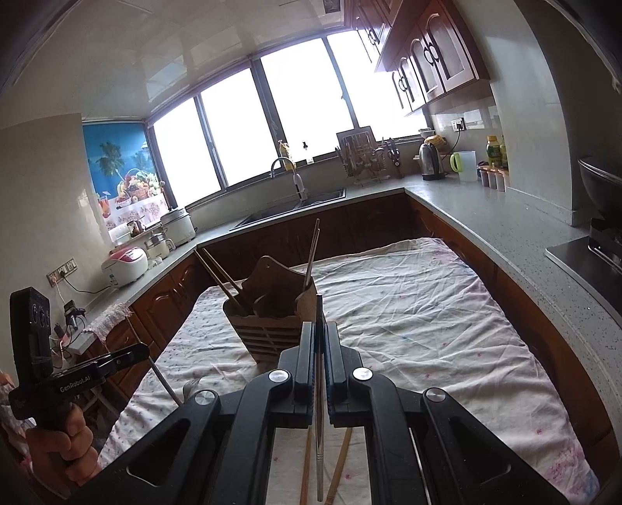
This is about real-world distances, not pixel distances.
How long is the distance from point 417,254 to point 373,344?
0.323 meters

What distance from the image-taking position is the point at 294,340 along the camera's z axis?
0.354 meters

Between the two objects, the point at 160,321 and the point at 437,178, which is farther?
the point at 437,178

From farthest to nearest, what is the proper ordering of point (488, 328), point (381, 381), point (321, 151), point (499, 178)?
1. point (321, 151)
2. point (499, 178)
3. point (488, 328)
4. point (381, 381)

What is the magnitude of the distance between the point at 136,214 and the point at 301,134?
165.8 cm

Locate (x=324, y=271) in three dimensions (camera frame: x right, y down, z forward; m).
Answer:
(0.023, 0.014, 0.677)

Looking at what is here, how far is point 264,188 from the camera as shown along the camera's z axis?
6.315 feet

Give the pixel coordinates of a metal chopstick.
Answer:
[319, 388]

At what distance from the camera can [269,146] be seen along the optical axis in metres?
1.937

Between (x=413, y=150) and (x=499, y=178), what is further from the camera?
(x=413, y=150)

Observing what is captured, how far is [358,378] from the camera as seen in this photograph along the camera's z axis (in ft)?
0.240

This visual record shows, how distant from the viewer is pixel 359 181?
5.409 ft

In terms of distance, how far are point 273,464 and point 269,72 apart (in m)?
2.477

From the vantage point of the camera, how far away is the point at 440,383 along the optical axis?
272 millimetres

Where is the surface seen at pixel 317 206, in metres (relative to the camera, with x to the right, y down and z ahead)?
(0.006, -0.356, 1.387)

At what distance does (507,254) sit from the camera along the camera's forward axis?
384mm

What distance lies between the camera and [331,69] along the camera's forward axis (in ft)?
5.123

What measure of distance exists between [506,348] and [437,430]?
0.343 m
